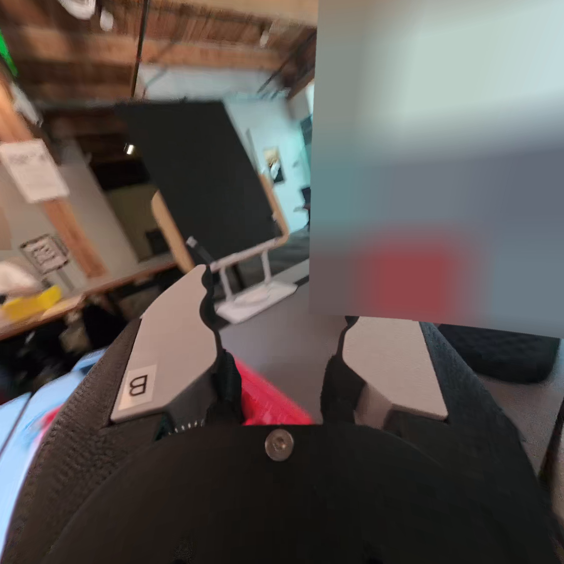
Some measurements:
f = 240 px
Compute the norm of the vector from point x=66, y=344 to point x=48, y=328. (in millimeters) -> Somewhere around 1376 mm.
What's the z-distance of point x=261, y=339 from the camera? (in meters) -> About 0.528 m.
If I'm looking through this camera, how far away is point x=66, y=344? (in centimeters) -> 245.0 cm from the camera.
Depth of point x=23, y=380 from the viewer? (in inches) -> 46.5 in from the camera.
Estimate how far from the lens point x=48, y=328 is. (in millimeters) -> 1415 mm, roughly.
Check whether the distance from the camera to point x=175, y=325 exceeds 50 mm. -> yes
